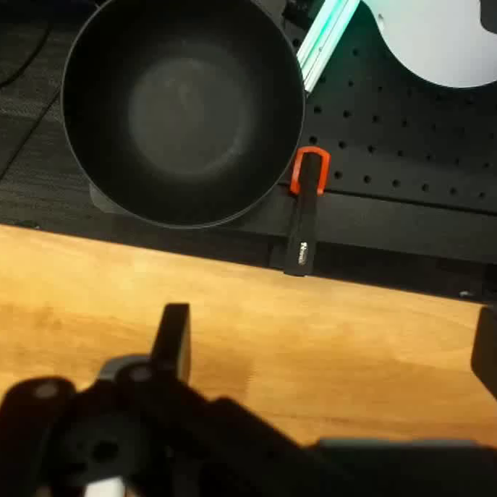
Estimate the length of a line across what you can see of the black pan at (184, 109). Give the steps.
Physical size: about 19.2 cm
Edges: (63, 114), (304, 114)
Size in pixels = 304 - 63 = 241 px
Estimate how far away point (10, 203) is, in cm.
143.5
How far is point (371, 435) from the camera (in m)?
0.549
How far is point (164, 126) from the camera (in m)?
0.492
